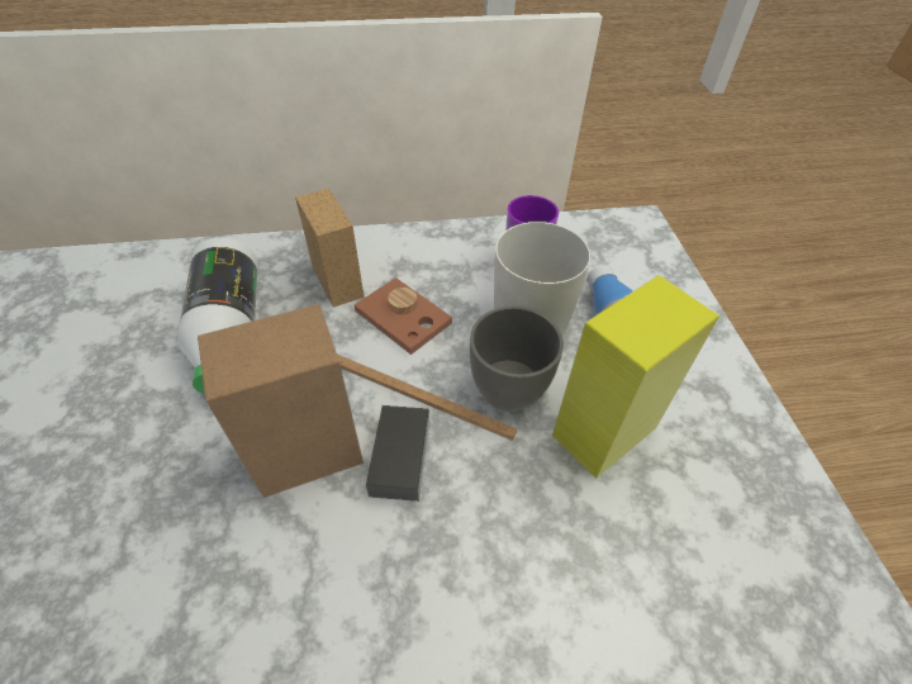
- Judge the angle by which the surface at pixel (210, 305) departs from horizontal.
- 7°
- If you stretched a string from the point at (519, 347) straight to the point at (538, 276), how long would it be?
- 0.10 m
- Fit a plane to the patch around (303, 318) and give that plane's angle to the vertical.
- 90°
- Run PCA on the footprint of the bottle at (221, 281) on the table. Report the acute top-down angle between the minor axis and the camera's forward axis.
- 79°
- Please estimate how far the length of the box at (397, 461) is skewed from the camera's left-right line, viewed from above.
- 85°
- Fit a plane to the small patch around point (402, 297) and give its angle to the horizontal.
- 0°
